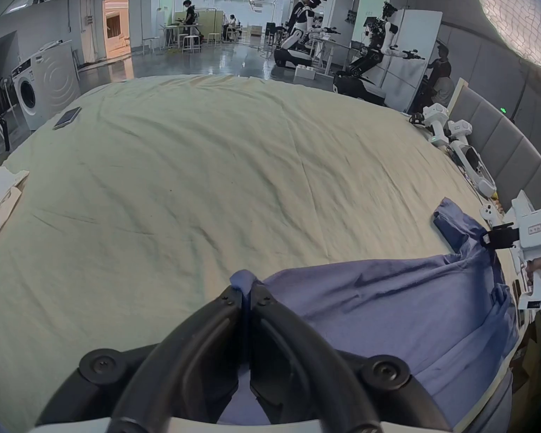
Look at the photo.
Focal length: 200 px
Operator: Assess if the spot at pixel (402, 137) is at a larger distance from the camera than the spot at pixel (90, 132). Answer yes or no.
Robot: Yes
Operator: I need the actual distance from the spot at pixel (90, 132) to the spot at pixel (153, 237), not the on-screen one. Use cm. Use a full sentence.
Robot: The distance of the spot at pixel (90, 132) from the spot at pixel (153, 237) is about 38.7 cm.
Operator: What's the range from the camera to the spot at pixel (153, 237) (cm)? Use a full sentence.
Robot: The camera sees the spot at pixel (153, 237) at a depth of 21.3 cm.
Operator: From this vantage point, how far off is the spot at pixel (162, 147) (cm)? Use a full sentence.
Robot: Seen from the camera, the spot at pixel (162, 147) lies at a depth of 31.6 cm.
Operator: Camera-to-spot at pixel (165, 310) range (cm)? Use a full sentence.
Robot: From the viewpoint of this photo, the spot at pixel (165, 310) is 16.8 cm away.
